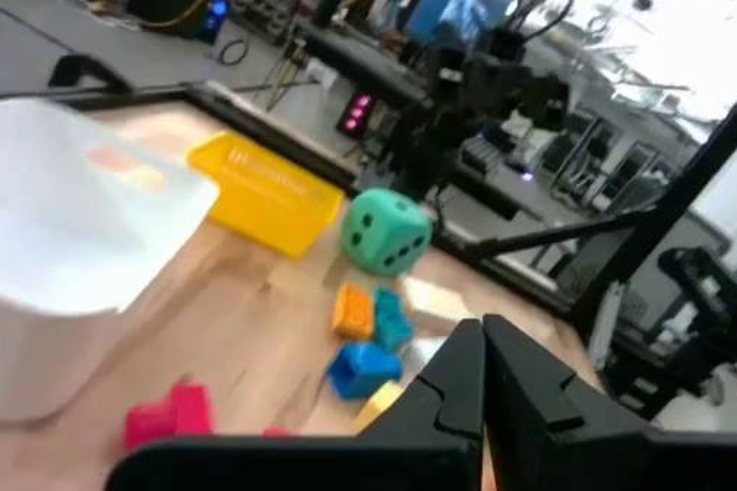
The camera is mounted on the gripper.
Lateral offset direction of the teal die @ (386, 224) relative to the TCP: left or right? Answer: left
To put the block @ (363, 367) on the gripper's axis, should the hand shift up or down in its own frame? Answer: down
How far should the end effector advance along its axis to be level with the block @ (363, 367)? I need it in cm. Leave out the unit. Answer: 21.6
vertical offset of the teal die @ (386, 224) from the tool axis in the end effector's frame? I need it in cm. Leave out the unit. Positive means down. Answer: +10.0
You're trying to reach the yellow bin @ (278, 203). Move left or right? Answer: left
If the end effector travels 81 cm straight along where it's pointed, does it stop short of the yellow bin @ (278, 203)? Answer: No.
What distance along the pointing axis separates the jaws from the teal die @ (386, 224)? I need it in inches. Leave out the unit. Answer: 17.0
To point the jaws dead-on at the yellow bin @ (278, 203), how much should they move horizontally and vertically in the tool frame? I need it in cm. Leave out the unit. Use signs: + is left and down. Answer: (+16.5, +5.8)
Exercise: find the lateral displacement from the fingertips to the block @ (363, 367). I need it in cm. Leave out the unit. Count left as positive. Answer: +6.5
